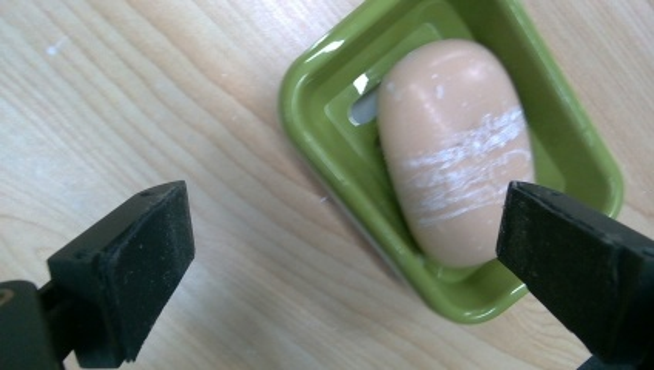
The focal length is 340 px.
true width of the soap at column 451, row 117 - 2 in
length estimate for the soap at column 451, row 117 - 3 in
